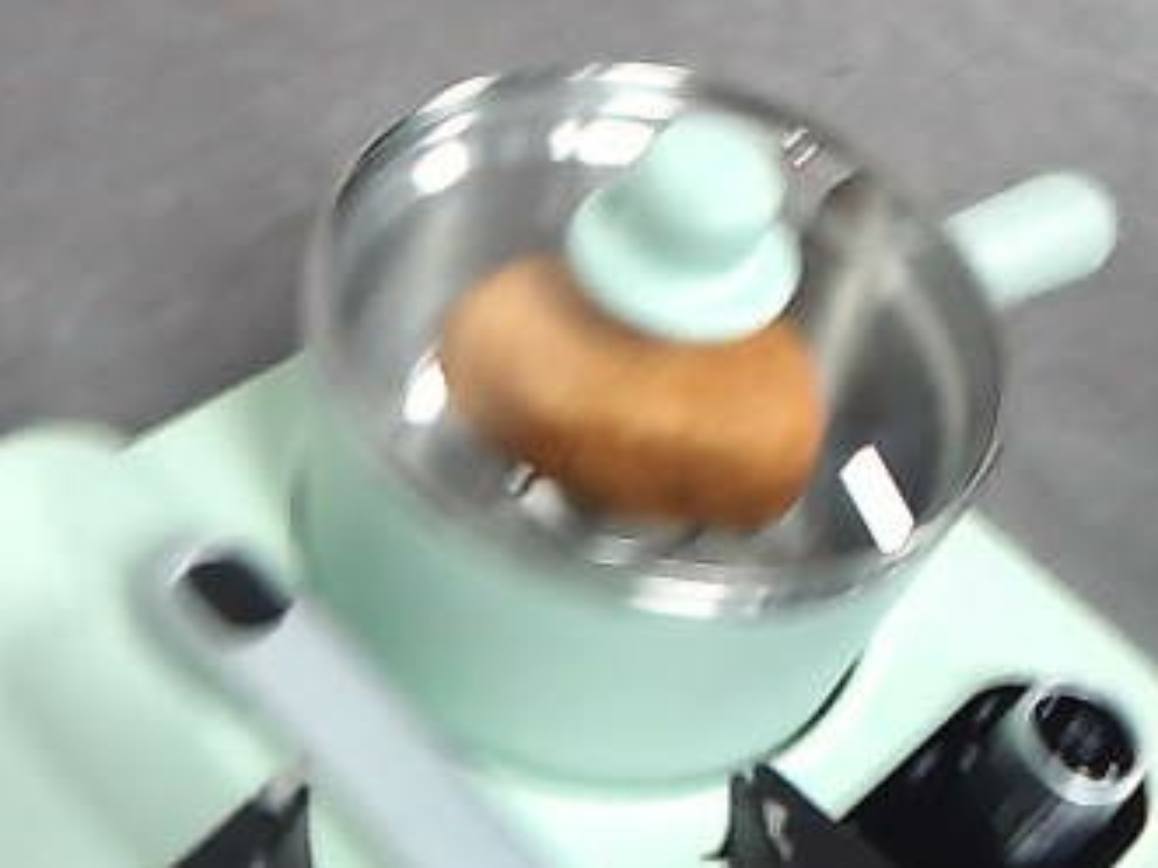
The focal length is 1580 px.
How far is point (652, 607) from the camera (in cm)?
31.2
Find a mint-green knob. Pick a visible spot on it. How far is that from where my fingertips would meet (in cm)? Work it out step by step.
Where the fingertips would meet: pixel (539, 824), depth ≈ 12.3 cm
Mint-green knob: pixel (683, 250), depth ≈ 32.5 cm
Forward = object depth - fingertip depth = 32.5 - 12.3 = 20.2 cm
Right of the fingertips ≈ 3.1 cm
Down from the fingertips ≈ -6.9 cm
Distance = √(forward² + right² + down²) = √(20.2² + 3.1² + (-6.9)²) = 21.6 cm
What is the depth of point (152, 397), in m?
0.495
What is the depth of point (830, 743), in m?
0.394
